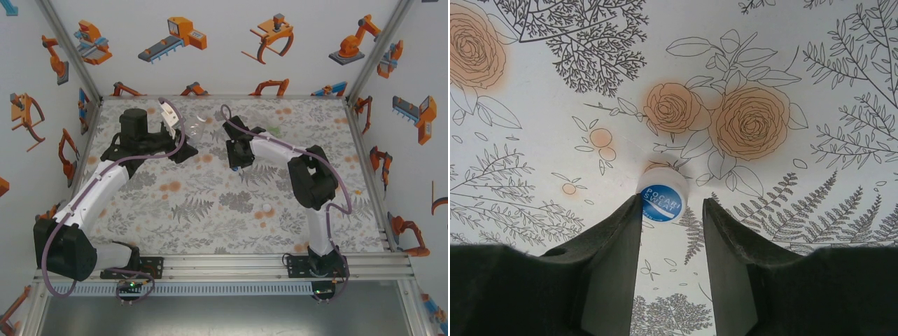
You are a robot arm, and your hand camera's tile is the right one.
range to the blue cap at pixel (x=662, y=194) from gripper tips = 0.9 centimeters.
